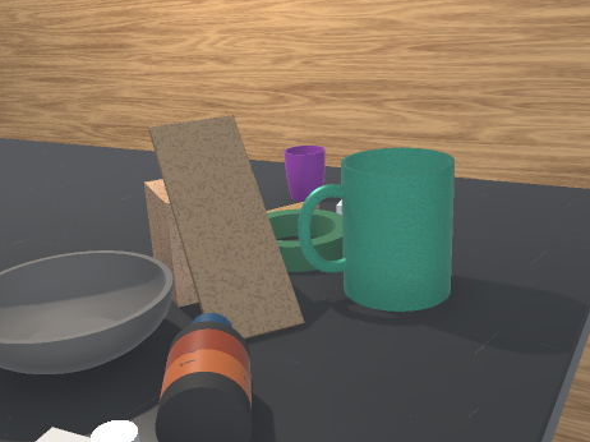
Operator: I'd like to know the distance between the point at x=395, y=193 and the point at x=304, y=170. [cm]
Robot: About 29.3 cm.
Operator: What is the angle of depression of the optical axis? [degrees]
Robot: About 19°.
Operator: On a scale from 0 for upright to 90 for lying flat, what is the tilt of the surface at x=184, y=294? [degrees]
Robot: About 0°.
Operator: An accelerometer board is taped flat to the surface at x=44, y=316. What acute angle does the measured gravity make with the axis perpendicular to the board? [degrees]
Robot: About 31°.
